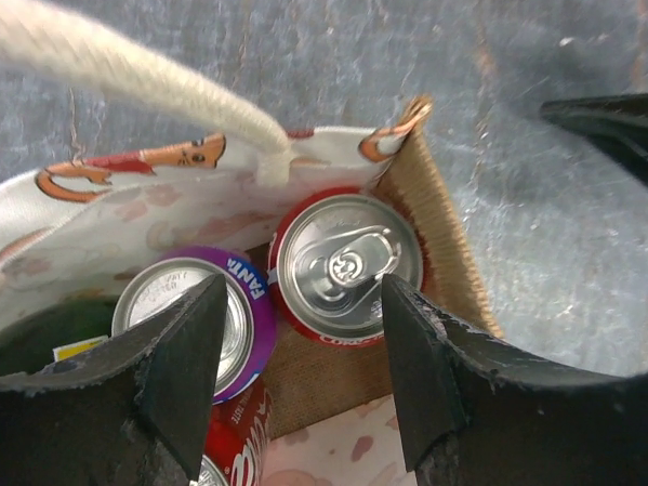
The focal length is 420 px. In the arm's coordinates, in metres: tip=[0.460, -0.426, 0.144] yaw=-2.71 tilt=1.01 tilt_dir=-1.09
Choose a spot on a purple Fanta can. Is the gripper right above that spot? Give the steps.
Purple Fanta can: at (238, 332)
Spot straight below the gripper: (303, 280)
Gap right in the picture ~ -0.024 m
Gap up in the picture ~ -0.020 m
Picture right, in the arm's axes = (cos(yaw), sin(yaw)) = (cos(-2.71), sin(-2.71)) = (-0.908, -0.418)
Picture up, in the arm's axes = (-sin(yaw), cos(yaw)) = (0.418, -0.908)
Move = gap right * picture right + gap up * picture up = -0.024 * (-0.908, -0.418) + (-0.020) * (0.418, -0.908) = (0.013, 0.028) m
Target = tip + move = (0.460, -0.426) + (0.013, 0.028) = (0.473, -0.398) m
Length of the move = sqrt(0.013**2 + 0.028**2) = 0.031 m
Lined up (within 0.02 m)? 0.031 >= 0.02, so no
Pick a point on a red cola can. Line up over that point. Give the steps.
Red cola can: at (347, 264)
Spot straight below the gripper: (303, 280)
Gap right in the picture ~ 0.017 m
Gap up in the picture ~ 0.005 m
Picture right, in the arm's axes = (cos(yaw), sin(yaw)) = (cos(-2.71), sin(-2.71)) = (-0.908, -0.418)
Picture up, in the arm's axes = (-sin(yaw), cos(yaw)) = (0.418, -0.908)
Move = gap right * picture right + gap up * picture up = 0.017 * (-0.908, -0.418) + 0.005 * (0.418, -0.908) = (-0.013, -0.012) m
Target = tip + move = (0.460, -0.426) + (-0.013, -0.012) = (0.447, -0.438) m
Length of the move = sqrt((-0.013)**2 + (-0.012)**2) = 0.018 m
Lined up before the move (within 0.02 m)? 0.018 < 0.02, so yes
